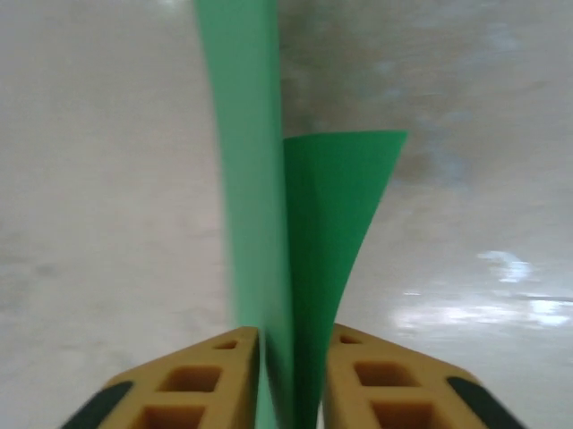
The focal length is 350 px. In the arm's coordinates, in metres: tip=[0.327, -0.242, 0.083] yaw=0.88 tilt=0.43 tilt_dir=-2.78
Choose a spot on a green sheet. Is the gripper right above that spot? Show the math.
Green sheet: pixel (333, 167)
Going straight down, the gripper lands at: (285, 339)
Gap right in the picture ~ 0.009 m
Gap up in the picture ~ 0.046 m
Picture right, in the arm's axes = (cos(yaw), sin(yaw)) = (cos(0.88), sin(0.88)) = (0.637, 0.771)
Picture up, in the arm's axes = (-sin(yaw), cos(yaw)) = (-0.771, 0.637)
Move = gap right * picture right + gap up * picture up = 0.009 * (0.637, 0.771) + 0.046 * (-0.771, 0.637) = (-0.030, 0.036) m
Target = tip + move = (0.327, -0.242) + (-0.030, 0.036) = (0.297, -0.206) m
Length of the move = sqrt((-0.030)**2 + 0.036**2) = 0.047 m
Lined up (within 0.02 m)? 0.047 >= 0.02, so no
